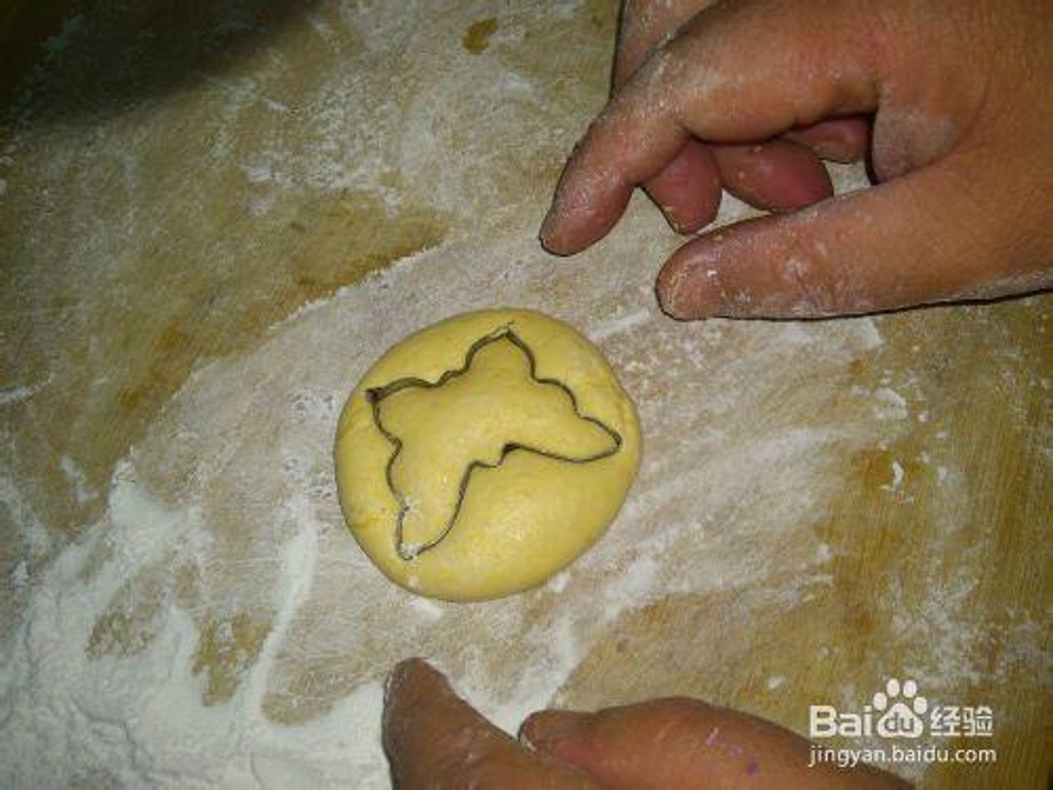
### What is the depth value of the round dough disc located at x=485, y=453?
about 27.2 cm

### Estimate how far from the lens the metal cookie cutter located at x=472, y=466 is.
about 27.2 cm

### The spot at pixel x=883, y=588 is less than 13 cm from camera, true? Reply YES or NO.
NO

